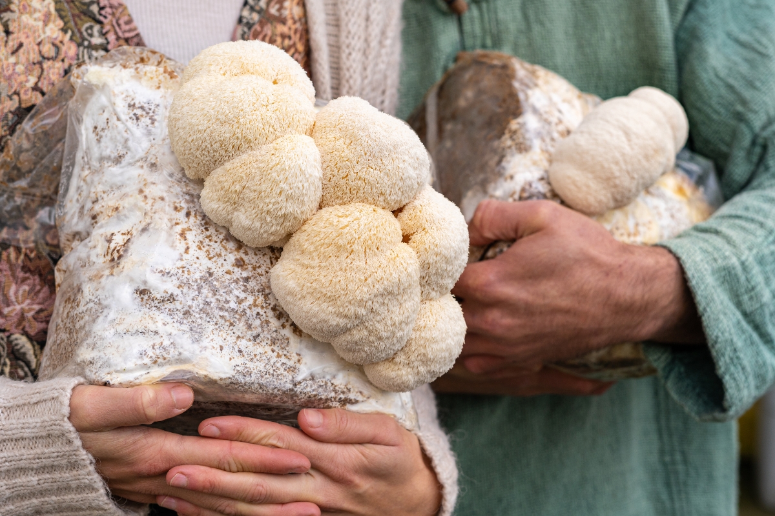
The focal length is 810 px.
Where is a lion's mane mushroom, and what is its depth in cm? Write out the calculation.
Location: (326, 208)
Endpoints: (202, 53), (453, 363)
Size in pixels = sqrt((453 - 202)^2 + (363 - 53)^2) = 399 px
True size: about 20.8 cm
Distance from the camera = focal length * true size / size in pixels = 810 * 20.8 / 399 = 42.2 cm
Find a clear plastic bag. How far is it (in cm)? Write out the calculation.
Location: (174, 270)
Endpoints: (72, 75), (283, 422)
Size in pixels = sqrt((283 - 72)^2 + (422 - 75)^2) = 406 px
True size: about 22.7 cm
Distance from the camera = focal length * true size / size in pixels = 810 * 22.7 / 406 = 45.3 cm
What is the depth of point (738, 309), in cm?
63.7
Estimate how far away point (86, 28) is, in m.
0.532
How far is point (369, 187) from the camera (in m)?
0.423
